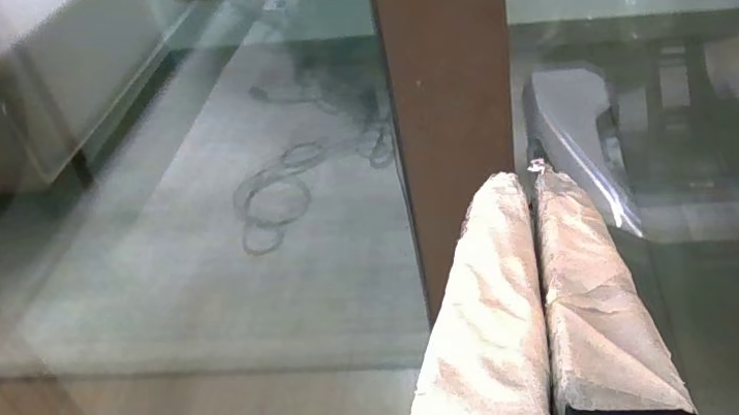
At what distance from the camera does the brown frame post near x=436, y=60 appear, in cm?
The brown frame post near x=436, y=60 sits about 41.4 centimetres away.
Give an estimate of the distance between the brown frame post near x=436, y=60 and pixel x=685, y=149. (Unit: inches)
Approximately 9.4 inches.
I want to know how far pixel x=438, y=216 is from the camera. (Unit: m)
I'd say 0.496 metres.
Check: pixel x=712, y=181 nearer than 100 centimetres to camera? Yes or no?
yes
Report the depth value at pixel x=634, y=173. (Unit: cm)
Depth: 52.9 centimetres.
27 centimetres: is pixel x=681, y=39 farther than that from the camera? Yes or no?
yes
